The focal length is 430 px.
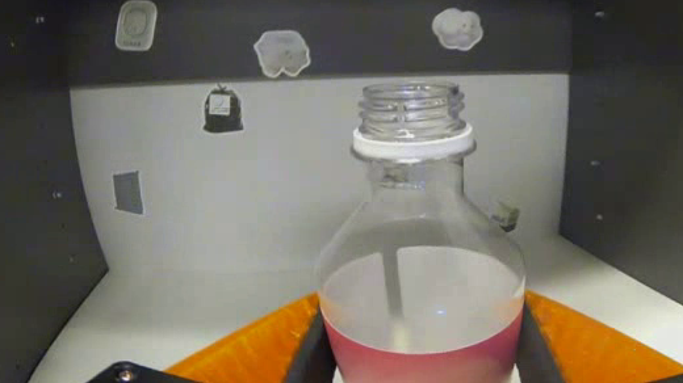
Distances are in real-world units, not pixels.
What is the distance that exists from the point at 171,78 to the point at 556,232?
1.379 ft

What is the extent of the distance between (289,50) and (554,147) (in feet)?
0.91

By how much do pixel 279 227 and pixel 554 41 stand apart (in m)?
0.33

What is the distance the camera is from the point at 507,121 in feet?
1.20

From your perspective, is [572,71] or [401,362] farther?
[572,71]

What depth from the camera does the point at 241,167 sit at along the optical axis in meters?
0.36

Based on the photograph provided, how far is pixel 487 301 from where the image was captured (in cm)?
10.8

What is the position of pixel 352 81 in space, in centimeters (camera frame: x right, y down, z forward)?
(0.8, -10.3, 34.1)

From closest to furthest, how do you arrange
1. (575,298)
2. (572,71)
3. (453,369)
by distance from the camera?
1. (453,369)
2. (575,298)
3. (572,71)

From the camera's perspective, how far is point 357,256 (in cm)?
11.5

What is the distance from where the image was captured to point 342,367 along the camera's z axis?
0.13 meters

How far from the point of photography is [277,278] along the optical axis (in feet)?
1.27

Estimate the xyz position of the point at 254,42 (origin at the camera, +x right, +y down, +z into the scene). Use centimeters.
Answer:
(-7.7, -13.5, 32.3)

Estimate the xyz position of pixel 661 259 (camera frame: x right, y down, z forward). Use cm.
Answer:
(24.5, 7.6, 26.1)

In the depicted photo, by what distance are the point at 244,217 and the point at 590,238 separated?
32.7cm

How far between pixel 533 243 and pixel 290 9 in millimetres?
350

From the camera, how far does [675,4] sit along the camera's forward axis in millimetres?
201

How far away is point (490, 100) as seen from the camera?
35.6 cm

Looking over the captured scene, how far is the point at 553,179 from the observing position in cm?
39.2

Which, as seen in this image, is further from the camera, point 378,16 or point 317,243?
point 317,243

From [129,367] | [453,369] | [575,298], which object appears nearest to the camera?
[129,367]

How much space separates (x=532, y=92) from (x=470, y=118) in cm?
7.1

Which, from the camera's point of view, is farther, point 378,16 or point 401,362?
point 378,16
